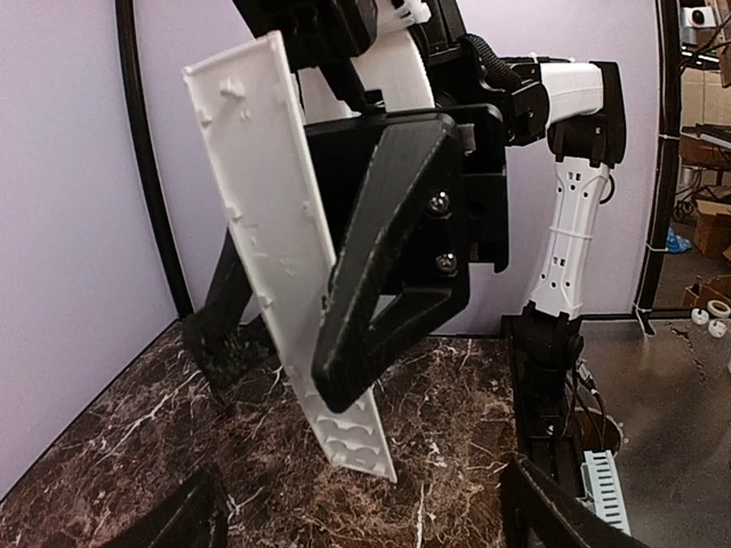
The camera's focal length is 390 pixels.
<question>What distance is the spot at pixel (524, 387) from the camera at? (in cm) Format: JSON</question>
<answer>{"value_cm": 51}</answer>
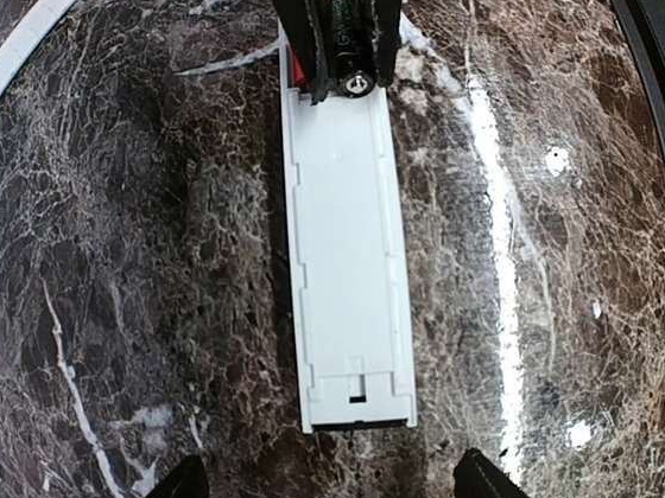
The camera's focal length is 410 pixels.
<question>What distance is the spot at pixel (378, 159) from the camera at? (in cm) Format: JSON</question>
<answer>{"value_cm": 10}</answer>
